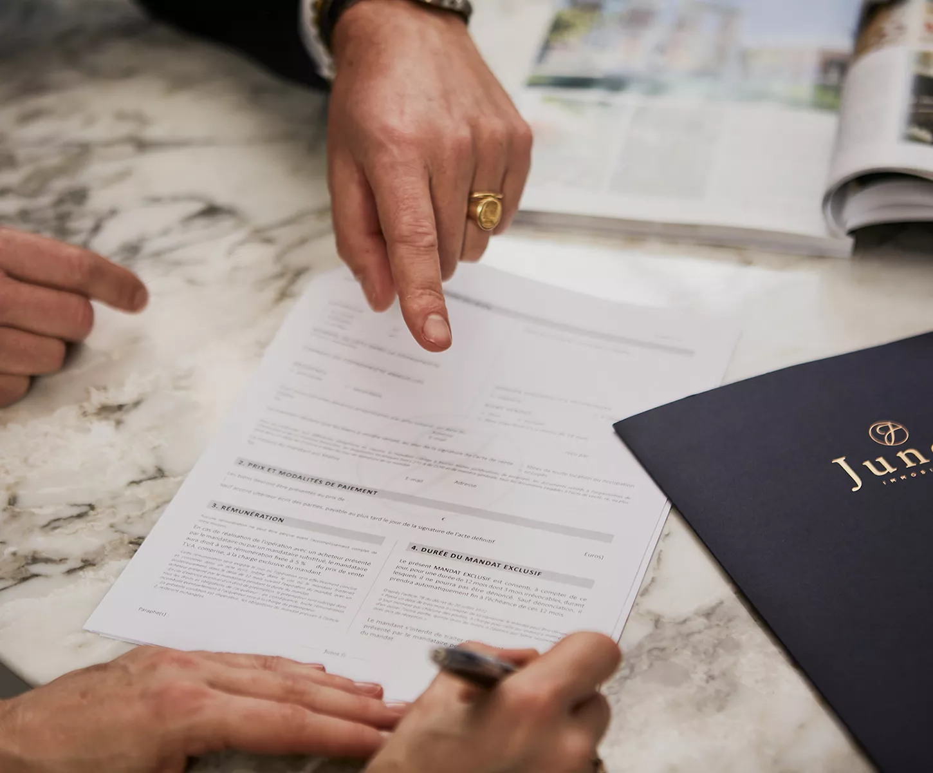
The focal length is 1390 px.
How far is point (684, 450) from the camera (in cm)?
76.4
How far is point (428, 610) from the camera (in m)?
0.71
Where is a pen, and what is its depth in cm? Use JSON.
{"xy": [472, 666], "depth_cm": 59.0}
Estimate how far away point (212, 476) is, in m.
0.78
